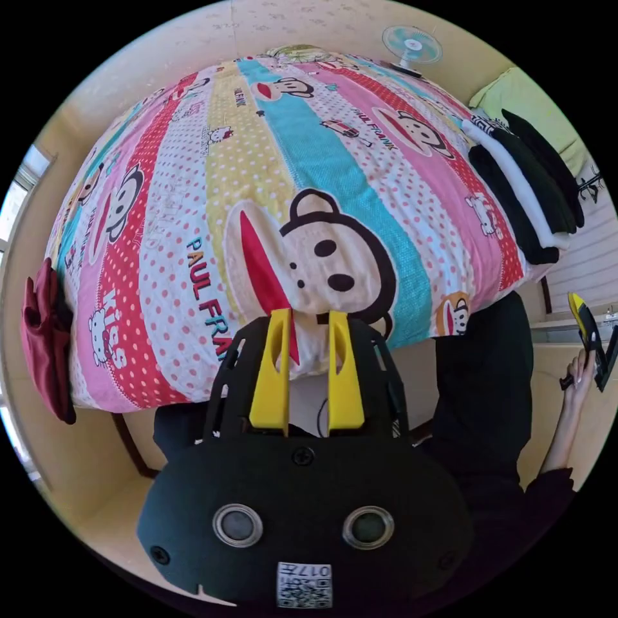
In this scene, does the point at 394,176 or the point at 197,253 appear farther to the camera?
the point at 394,176

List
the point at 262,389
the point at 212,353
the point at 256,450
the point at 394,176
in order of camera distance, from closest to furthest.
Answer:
the point at 256,450
the point at 262,389
the point at 212,353
the point at 394,176

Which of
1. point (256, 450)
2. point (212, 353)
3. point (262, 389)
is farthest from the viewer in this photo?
point (212, 353)

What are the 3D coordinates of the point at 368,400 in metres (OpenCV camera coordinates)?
(0.024, 0.036, 0.068)

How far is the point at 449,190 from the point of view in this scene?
21.2 cm

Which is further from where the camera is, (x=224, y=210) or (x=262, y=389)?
(x=224, y=210)

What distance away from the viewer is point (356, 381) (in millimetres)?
76

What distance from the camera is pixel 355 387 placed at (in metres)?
0.074

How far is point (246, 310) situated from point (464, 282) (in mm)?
270

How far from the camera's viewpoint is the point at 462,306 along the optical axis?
0.188 metres

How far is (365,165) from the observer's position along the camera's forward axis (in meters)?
0.211

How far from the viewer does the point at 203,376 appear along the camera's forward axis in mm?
171

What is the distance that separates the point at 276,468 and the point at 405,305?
18.6 centimetres

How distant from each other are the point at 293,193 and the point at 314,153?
0.099 metres

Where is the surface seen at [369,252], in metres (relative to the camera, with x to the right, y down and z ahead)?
(0.061, -0.064, 0.177)

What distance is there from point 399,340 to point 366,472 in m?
0.176

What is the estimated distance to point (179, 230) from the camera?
0.171 metres

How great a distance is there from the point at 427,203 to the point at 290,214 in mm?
201

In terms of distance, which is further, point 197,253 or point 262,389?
point 197,253

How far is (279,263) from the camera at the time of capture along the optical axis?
0.564ft

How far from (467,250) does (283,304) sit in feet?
0.861

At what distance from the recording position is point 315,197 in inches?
7.37

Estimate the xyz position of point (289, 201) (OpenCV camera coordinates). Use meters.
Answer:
(-0.025, -0.129, 0.182)
